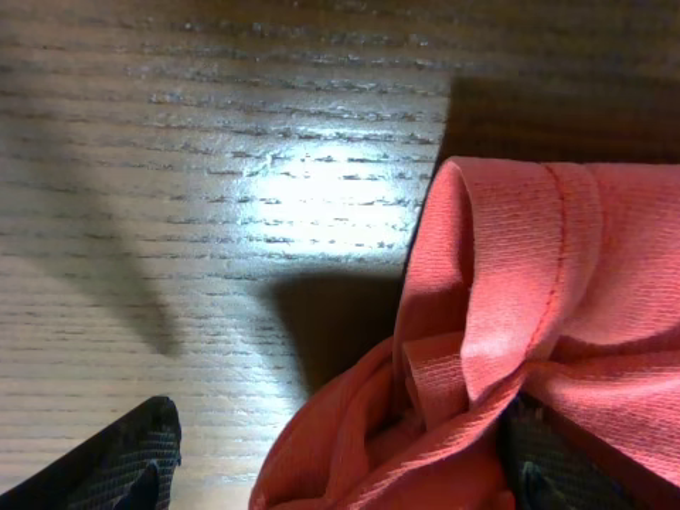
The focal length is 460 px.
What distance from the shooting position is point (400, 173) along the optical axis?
0.248ft

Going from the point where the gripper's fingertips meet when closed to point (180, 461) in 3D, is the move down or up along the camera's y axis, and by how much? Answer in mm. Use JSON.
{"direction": "down", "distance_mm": 28}

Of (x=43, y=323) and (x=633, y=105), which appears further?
(x=43, y=323)

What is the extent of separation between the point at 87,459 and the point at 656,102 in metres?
0.10

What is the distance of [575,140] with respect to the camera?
2.94 inches

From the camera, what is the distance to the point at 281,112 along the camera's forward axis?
0.07 metres

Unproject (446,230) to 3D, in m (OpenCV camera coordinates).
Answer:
(0.018, -0.004, 0.079)

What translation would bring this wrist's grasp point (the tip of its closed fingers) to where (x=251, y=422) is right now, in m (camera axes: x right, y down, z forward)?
(-0.023, 0.012, 0.030)

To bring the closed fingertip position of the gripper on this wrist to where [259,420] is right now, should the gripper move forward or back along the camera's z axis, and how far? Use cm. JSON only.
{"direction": "forward", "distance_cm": 2.9}

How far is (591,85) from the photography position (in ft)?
0.22

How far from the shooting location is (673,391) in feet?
0.28

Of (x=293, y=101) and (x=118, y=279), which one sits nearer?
(x=293, y=101)

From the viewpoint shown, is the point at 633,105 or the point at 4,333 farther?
the point at 4,333

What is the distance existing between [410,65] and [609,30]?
0.03 meters

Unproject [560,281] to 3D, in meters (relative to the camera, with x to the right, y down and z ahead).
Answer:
(0.036, 0.004, 0.076)

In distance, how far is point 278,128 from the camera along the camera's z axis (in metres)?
0.07

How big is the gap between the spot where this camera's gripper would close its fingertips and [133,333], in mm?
46

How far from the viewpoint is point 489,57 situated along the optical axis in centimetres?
6.4

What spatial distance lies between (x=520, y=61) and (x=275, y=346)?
0.07 meters

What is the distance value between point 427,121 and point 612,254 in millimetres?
40

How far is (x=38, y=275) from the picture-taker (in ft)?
0.28

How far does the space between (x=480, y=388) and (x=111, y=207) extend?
0.07 meters

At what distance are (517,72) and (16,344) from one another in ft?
0.36

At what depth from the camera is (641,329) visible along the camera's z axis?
0.08 meters

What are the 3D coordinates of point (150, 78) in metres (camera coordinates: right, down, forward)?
(-0.026, -0.024, 0.062)
